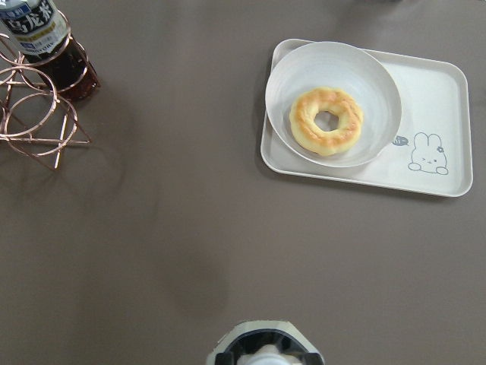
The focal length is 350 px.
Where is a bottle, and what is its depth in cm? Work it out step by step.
Location: (39, 30)
Edge pixels: (25, 59), (70, 33)
Apparent size = sqrt((70 - 25)^2 + (59 - 33)^2) = 52 px
True size ≈ 6.1 cm
Distance from the camera = focal length * true size / apparent size = 350 * 6.1 / 52 = 41.1 cm
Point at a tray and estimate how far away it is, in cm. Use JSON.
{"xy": [427, 160], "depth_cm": 52.1}
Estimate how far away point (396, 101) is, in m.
0.522
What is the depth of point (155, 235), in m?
0.467
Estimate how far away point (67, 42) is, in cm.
41.5
